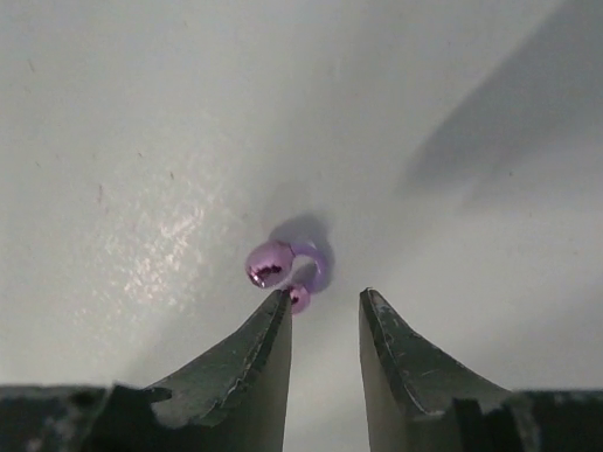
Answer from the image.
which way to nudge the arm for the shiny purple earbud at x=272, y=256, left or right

left

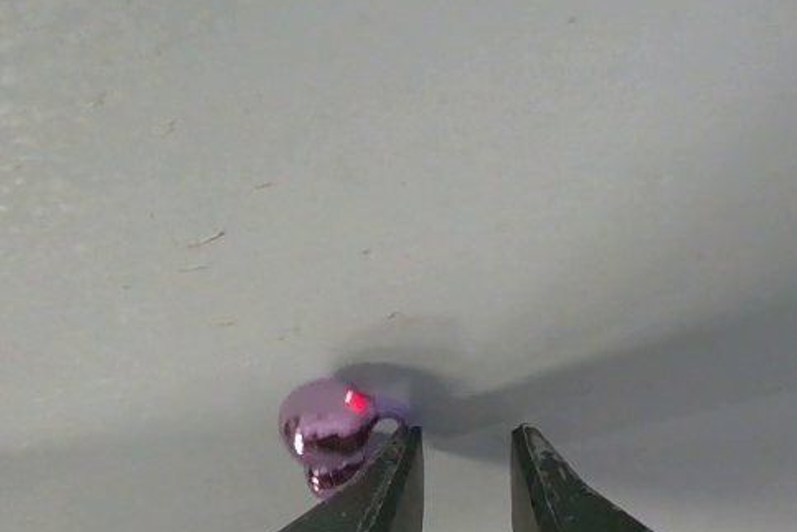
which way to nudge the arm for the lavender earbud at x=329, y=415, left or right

left

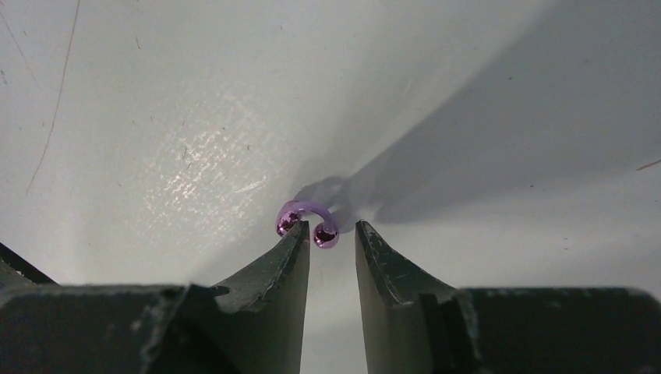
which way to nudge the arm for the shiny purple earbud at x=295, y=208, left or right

left

